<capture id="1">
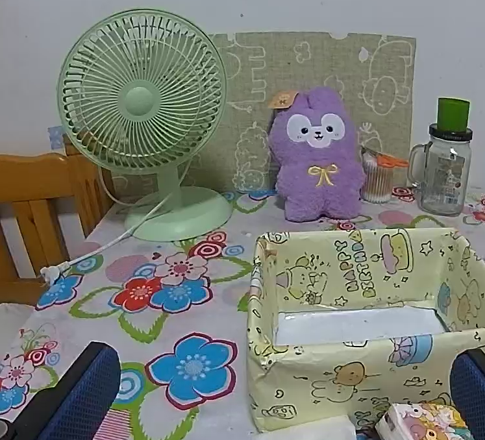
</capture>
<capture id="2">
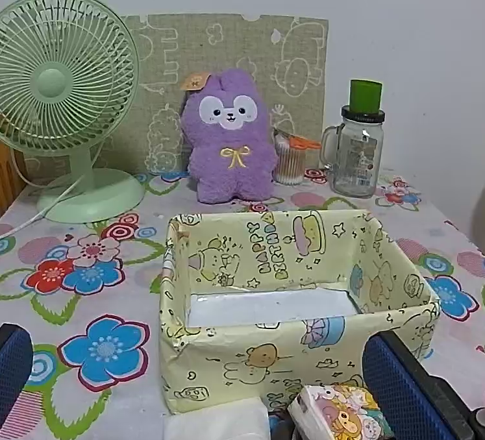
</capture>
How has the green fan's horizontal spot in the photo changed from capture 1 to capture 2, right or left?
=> left
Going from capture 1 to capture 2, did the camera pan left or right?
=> right
